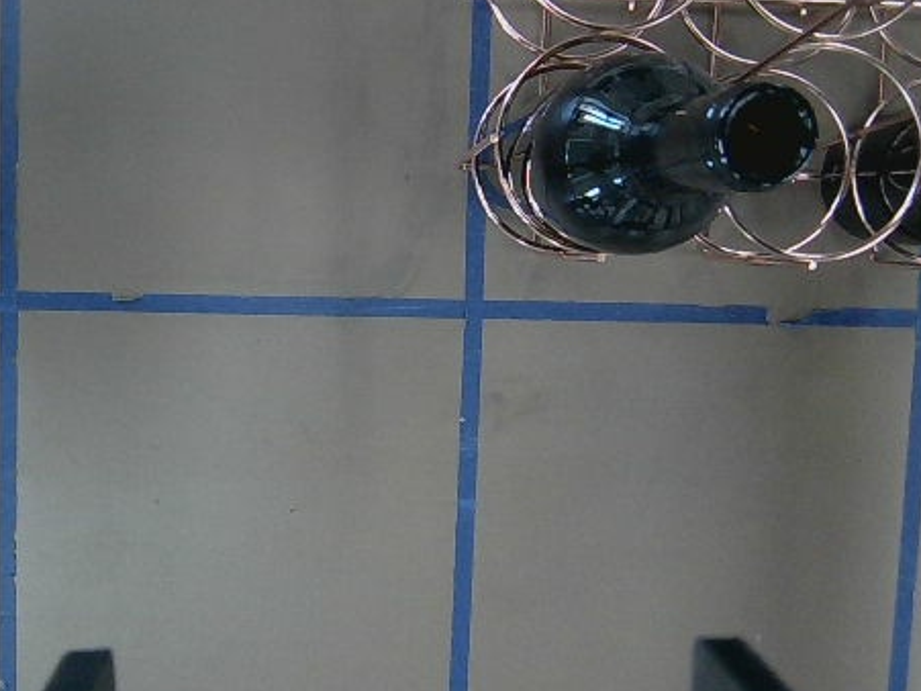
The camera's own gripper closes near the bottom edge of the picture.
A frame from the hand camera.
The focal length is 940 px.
**Question:** relative position of the blue tape grid located at (11, 301) wrt fingertips in gripper coords
Answer in a sentence.
**Answer:** The move is 18.0 centimeters left, 3.5 centimeters up and 34.4 centimeters forward.

